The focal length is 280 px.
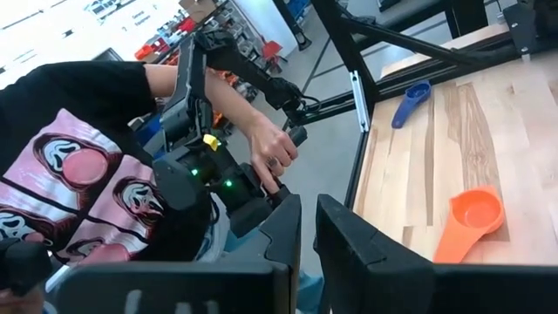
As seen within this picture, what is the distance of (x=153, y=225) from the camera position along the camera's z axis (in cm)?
50.9

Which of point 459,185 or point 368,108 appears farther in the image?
point 368,108

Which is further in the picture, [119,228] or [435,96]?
[435,96]

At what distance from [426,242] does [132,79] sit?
0.574 meters

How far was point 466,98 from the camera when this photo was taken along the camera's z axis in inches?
22.39

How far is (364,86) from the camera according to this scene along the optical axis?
0.723m

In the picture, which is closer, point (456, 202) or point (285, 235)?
point (285, 235)

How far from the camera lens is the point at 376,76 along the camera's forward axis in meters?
0.801

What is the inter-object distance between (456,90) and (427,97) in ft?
0.187

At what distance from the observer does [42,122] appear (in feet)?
1.446

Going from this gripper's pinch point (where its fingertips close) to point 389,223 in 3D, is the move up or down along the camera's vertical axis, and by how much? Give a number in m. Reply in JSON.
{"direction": "down", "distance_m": 0.090}

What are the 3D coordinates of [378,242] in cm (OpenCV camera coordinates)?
(2.3, 2.0, 6.7)

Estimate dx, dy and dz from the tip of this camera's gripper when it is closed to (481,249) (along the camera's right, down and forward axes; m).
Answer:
(0.249, 0.100, 0.255)

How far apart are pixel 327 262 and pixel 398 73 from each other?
0.767 metres

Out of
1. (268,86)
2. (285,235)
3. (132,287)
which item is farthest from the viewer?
(268,86)

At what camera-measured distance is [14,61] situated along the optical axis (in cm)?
312.4

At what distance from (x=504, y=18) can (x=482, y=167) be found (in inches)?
17.35

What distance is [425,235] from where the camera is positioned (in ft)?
1.381

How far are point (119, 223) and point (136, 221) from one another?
0.027 meters

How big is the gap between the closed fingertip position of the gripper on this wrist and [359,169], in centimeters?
51.8

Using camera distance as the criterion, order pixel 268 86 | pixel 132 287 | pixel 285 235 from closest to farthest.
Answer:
pixel 132 287, pixel 285 235, pixel 268 86

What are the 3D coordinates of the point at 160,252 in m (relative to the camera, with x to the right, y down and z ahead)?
(-0.228, 0.174, 0.522)

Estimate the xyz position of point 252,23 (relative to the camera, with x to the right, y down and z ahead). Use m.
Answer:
(-0.514, -2.262, 4.674)

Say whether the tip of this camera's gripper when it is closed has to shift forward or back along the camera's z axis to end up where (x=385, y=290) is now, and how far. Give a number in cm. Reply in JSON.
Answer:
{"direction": "back", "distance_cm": 5.7}

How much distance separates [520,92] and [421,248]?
350 millimetres

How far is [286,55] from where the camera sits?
5058mm

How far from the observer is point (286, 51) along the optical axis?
5.021m
